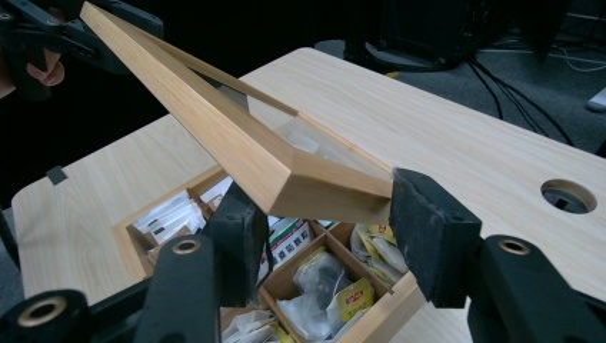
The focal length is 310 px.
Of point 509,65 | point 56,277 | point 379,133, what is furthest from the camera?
point 509,65

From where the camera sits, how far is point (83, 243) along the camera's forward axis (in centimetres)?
38.6

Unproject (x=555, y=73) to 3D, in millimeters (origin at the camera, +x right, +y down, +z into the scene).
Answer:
(1267, -489, 1545)

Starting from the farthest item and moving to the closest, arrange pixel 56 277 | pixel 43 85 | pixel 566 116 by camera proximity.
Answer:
pixel 566 116
pixel 56 277
pixel 43 85

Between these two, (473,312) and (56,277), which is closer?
(473,312)

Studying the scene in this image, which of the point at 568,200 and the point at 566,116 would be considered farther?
the point at 566,116

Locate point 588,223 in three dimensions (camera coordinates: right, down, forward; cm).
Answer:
(29.4, 5.4, 31.8)

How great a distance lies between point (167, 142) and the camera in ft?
1.676

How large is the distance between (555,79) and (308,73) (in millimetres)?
1552

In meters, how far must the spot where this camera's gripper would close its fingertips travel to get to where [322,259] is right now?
0.166

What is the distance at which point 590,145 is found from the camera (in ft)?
3.931

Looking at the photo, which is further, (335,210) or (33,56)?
(33,56)

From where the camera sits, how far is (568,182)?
0.357 metres

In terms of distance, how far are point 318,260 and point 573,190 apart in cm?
31.9

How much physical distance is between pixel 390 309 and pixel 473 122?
0.343 meters

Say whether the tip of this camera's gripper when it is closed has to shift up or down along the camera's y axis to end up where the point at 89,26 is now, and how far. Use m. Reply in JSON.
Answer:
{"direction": "up", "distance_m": 0.099}

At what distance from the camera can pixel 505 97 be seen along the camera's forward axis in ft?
4.801

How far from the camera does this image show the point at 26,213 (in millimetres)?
437

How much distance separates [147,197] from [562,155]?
1.779 ft

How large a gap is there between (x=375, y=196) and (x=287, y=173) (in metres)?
0.036

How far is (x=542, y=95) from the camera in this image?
1.444 m

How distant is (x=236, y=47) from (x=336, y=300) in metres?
1.240

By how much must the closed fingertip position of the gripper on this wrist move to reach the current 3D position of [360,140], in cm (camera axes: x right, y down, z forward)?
(7.6, -5.0, 33.7)

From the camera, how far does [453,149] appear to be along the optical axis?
416 millimetres

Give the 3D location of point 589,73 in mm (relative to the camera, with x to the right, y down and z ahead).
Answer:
(1403, -477, 1510)

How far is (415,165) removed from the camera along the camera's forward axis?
1.327ft

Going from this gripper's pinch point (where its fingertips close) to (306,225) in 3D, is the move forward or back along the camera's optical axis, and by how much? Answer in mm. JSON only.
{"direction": "forward", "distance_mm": 163}
